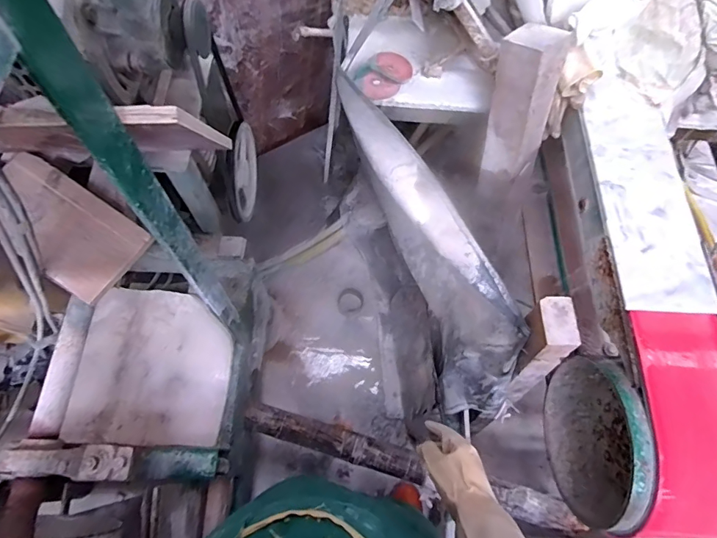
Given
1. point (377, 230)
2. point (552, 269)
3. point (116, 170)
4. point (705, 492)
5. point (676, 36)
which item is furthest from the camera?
point (377, 230)

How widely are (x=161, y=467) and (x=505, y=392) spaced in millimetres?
634

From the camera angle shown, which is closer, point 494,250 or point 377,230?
point 494,250

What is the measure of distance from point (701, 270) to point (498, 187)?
371 millimetres

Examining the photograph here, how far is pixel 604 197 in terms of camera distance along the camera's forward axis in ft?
2.318

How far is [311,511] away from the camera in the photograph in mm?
408

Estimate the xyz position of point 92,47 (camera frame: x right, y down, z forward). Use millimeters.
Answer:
(-337, -280, 550)

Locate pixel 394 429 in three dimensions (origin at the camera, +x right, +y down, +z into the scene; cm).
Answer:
(10.8, 47.2, 126.9)

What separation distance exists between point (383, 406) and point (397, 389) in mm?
66

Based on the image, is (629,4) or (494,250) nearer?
(629,4)

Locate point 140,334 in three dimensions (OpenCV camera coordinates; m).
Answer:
(-0.460, 0.137, 0.917)

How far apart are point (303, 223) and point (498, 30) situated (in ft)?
2.851

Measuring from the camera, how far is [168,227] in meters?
0.512

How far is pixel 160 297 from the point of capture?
93.1 centimetres

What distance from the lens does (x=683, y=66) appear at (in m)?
0.759

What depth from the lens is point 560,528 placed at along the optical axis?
83.7 centimetres

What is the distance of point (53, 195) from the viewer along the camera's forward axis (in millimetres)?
633

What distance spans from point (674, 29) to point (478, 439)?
1064 millimetres

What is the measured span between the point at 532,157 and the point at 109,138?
0.742 metres

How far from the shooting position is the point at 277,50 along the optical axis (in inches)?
48.21

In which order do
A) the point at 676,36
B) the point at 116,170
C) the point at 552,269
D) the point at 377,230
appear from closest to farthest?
1. the point at 116,170
2. the point at 676,36
3. the point at 552,269
4. the point at 377,230

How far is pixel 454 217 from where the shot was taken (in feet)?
2.629

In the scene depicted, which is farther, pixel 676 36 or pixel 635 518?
pixel 676 36
